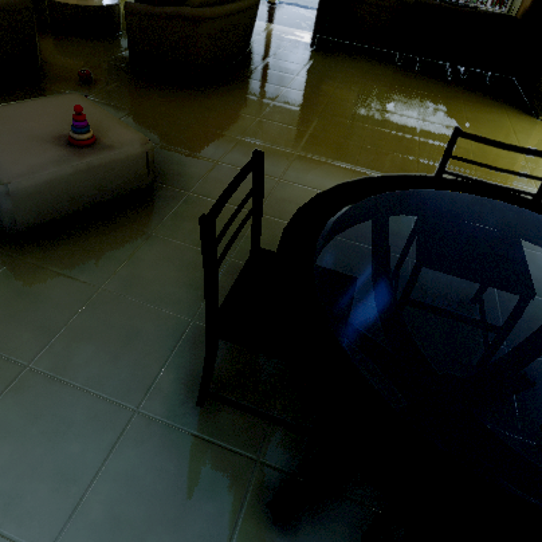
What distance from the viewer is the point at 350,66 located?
571cm

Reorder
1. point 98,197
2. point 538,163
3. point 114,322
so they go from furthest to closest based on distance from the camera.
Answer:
point 538,163, point 98,197, point 114,322

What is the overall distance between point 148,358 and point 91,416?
32 centimetres

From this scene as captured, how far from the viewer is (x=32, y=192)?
7.06 ft

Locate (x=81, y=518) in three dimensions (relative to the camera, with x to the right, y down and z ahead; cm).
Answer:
(-61, 78, 142)

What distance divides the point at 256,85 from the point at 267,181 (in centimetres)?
208

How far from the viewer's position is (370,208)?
5.46ft

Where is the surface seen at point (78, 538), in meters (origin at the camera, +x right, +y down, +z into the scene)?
(-0.60, 0.81, 1.38)

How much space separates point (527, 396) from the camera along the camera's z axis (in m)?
2.05

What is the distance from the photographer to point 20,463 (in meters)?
1.50

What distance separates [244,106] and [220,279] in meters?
2.48

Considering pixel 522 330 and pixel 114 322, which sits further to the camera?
pixel 522 330

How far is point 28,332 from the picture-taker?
188cm

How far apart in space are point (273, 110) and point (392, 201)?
9.25ft

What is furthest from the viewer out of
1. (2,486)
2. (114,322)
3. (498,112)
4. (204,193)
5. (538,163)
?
(498,112)

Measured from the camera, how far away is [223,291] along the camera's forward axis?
2.23 m

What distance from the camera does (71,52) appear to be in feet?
15.0

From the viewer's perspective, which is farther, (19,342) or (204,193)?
(204,193)

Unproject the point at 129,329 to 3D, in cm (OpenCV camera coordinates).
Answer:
(-65, 26, 197)

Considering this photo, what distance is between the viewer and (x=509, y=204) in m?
1.72

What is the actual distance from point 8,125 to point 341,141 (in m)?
2.62

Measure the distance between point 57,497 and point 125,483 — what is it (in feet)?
0.70

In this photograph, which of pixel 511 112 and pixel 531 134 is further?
pixel 511 112
